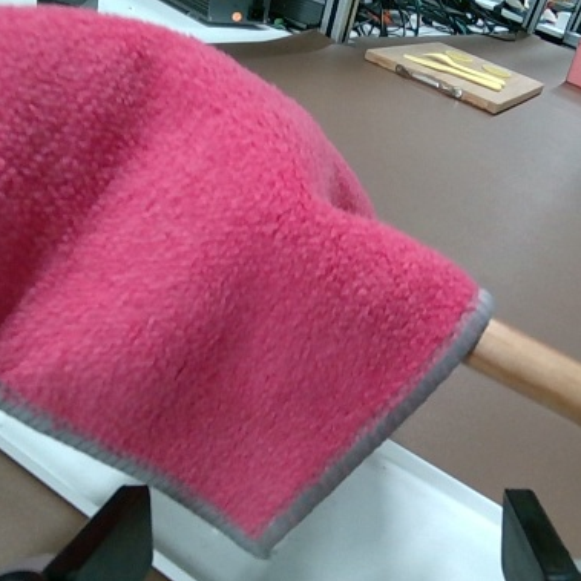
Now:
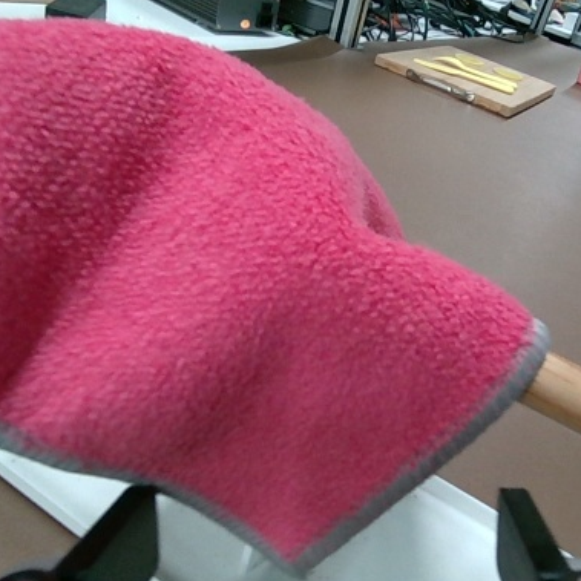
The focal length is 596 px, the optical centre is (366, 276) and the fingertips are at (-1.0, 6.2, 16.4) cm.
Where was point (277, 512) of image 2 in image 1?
[241, 487]
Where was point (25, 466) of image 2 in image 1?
[12, 430]
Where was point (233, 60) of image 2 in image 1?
[209, 49]
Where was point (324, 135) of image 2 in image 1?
[291, 119]
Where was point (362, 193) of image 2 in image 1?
[330, 175]
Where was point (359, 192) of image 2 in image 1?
[325, 172]
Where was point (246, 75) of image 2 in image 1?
[219, 63]
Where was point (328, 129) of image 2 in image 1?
[297, 114]
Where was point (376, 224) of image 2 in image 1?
[346, 206]
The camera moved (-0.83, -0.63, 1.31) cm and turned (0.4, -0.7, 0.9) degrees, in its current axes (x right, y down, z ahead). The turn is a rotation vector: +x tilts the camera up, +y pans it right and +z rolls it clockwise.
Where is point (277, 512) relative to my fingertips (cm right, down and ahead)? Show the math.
Same point in image 1: (241, 487)
Lens distortion: small
Without the rotation = (241, 487) rotated by (-0.4, 0.7, -0.9) degrees = (252, 493)
Shift in x = 252 − 277 = -25 px
Pixels from centre = 252 − 366 = -114 px
Depth = (focal length × move right − pixels from centre × move ahead) / shift = (596 × (-0.83) − (-114) × 1.31) / (-25) = (-494.68 − (-149.34)) / (-25) = -345.34 / (-25) = 13.8 cm
Right of the camera = (x − centre x) × depth / focal length = (277 − 366) × 13.8 / 596 = -2.1 cm
Down from the camera = (y − centre y) × depth / focal length = (512 − 276) × 13.8 / 596 = 5.5 cm
Offset = (right, down, depth) − fingertips = (-2.1, 5.5, 13.8) − (-1.0, 6.2, 16.4) = (-1.1, -0.7, -2.6) cm
Between the fingers? maybe
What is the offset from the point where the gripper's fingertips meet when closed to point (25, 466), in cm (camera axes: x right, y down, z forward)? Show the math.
Same point in image 1: (12, 430)
Lens distortion: small
Without the rotation = (12, 430) rotated by (-0.4, 0.7, -0.9) degrees = (24, 439)
Shift in y = 439 − 466 = -27 px
Pixels from centre = 439 − 276 = 163 px
Depth = (focal length × move down − pixels from centre × move ahead) / shift = (596 × (-0.63) − 163 × 1.31) / (-27) = (-375.48 − 213.53) / (-27) = -589.01 / (-27) = 21.8 cm
Right of the camera = (x − centre x) × depth / focal length = (25 − 366) × 21.8 / 596 = -12.5 cm
Down from the camera = (y − centre y) × depth / focal length = (466 − 276) × 21.8 / 596 = 6.9 cm
Offset = (right, down, depth) − fingertips = (-12.5, 6.9, 21.8) − (-1.0, 6.2, 16.4) = (-11.5, 0.7, 5.4) cm
Between the fingers? no
